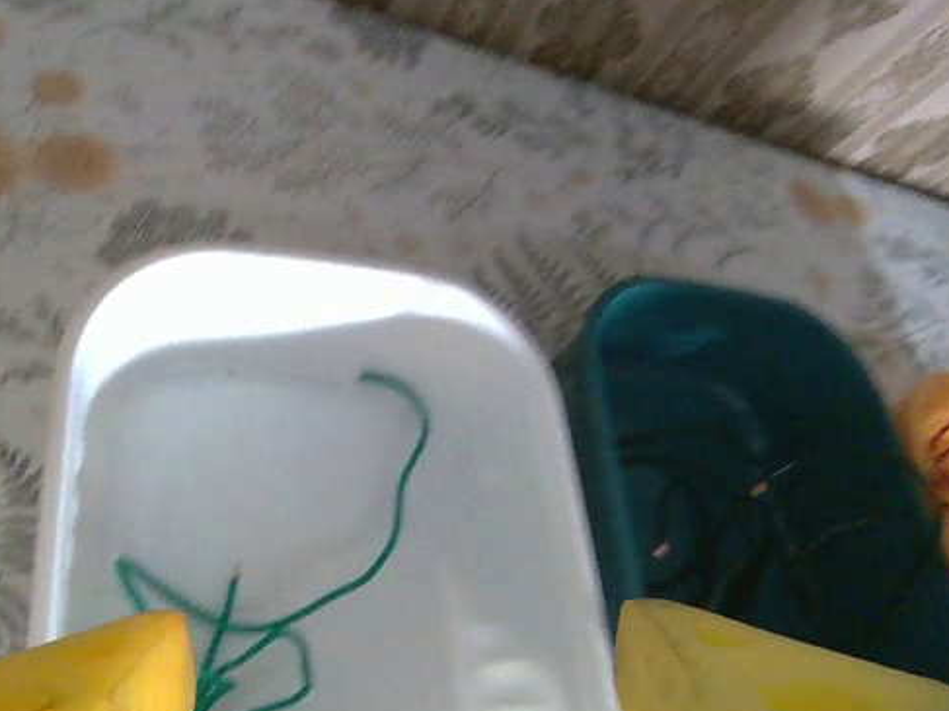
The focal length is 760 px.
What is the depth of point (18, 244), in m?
0.285
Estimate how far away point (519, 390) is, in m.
0.272
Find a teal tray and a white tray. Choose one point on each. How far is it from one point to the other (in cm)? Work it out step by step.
Teal tray: pixel (755, 493), depth ~ 36.6 cm
White tray: pixel (221, 445), depth ~ 28.0 cm
Gap across the image ~ 24.2 cm
Depth gap = 36.6 - 28.0 = 8.6 cm
Total distance = sqrt(gap across the image**2 + depth gap**2) = sqrt(24.2**2 + 8.6**2) = 25.7 cm
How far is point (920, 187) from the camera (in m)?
0.586
